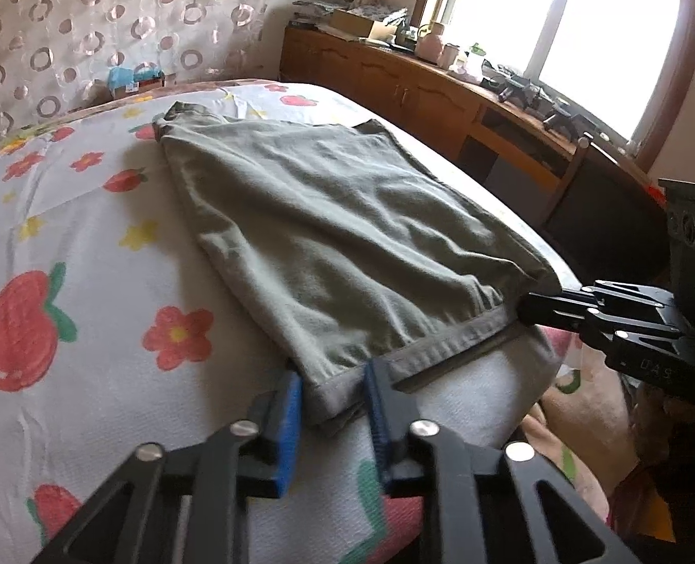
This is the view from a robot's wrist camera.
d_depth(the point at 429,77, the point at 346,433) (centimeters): 102.5
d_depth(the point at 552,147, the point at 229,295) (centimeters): 74.3
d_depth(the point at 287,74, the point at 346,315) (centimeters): 167.8
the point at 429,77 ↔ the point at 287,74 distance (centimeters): 115.0
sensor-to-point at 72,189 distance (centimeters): 16.8
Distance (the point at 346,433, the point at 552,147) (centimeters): 120.5
